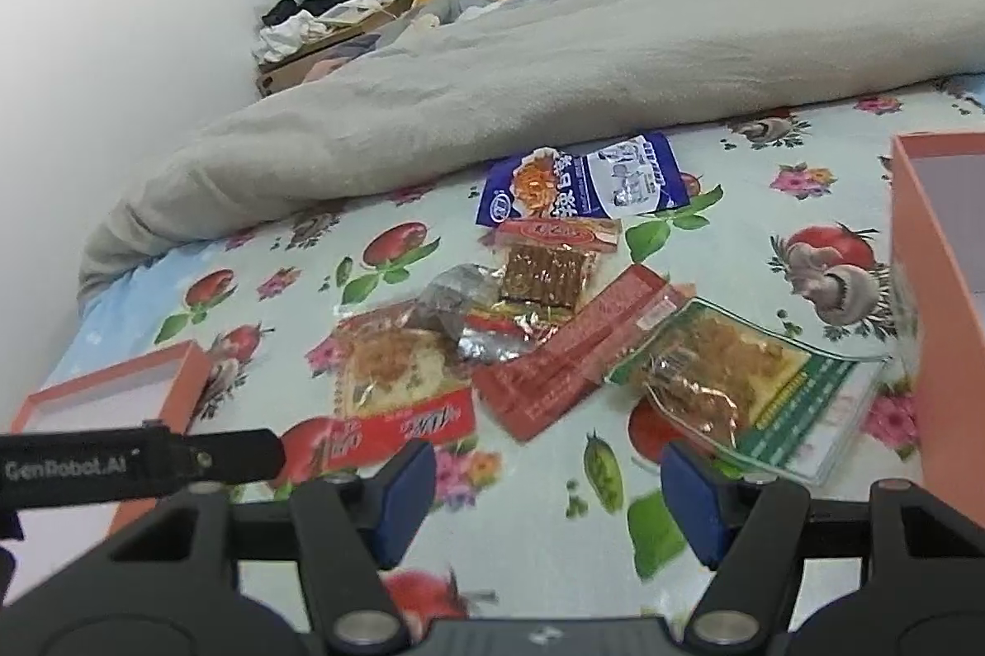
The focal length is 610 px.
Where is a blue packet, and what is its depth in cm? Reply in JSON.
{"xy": [622, 180], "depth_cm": 52.0}
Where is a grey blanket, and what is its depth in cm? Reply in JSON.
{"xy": [811, 8], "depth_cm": 57.2}
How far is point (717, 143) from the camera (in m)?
0.559
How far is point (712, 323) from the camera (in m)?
0.376
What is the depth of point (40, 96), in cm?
94.8
